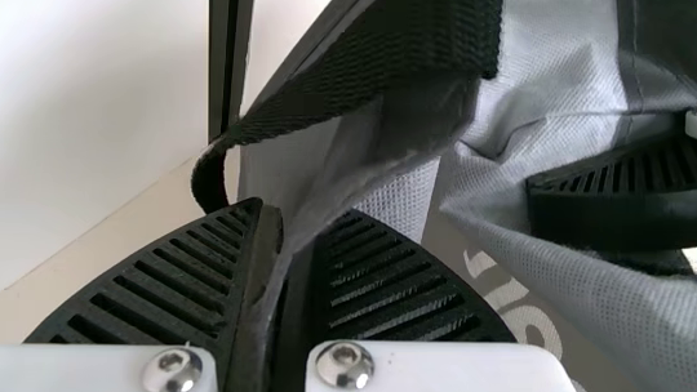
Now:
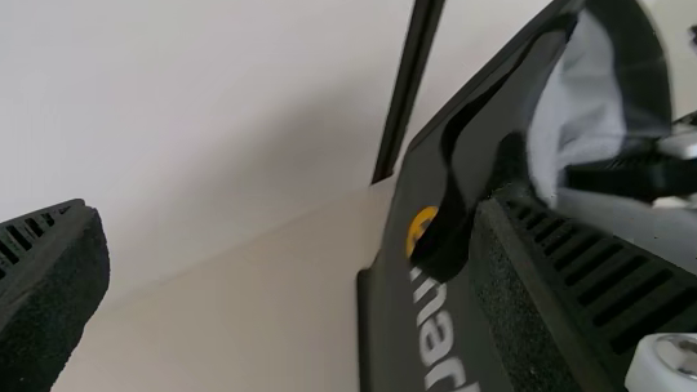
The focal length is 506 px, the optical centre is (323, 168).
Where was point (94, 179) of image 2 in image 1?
out of view
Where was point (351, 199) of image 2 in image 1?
[186, 169]
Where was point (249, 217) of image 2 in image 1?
[13, 247]
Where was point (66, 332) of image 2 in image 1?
on the gripper
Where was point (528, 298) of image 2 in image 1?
on the gripper
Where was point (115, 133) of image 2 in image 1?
out of view
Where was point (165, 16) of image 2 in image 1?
out of view
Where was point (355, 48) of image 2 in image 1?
out of view
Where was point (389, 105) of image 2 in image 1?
[212, 32]
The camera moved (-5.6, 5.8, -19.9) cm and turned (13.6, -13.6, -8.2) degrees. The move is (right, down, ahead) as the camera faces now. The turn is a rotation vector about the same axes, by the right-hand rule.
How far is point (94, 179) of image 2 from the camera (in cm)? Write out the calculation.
In image 1: out of view, so can't triangulate
Depth ~ 39.7 cm
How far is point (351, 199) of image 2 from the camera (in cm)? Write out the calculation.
In image 1: (186, 169)
Lens distortion: small
Without the rotation = (186, 169) rotated by (-13.6, 13.6, 8.2) degrees = (300, 278)
Shift in y = 278 - 199 = 79 px
Pixels from centre = 278 - 168 = 110 px
Depth = (focal length * move down - pixels from centre * move ahead) / shift = (506 * 5.8 - 110 * (-19.9)) / 79 = (2934.8 - (-2189)) / 79 = 5123.8 / 79 = 64.9 cm
